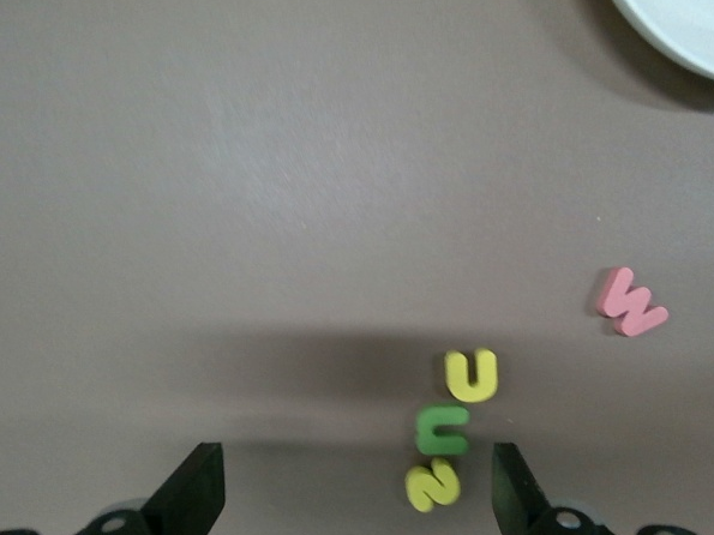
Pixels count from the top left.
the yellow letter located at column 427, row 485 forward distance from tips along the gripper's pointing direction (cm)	5.4
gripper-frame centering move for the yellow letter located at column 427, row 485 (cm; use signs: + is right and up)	2.9, -4.2
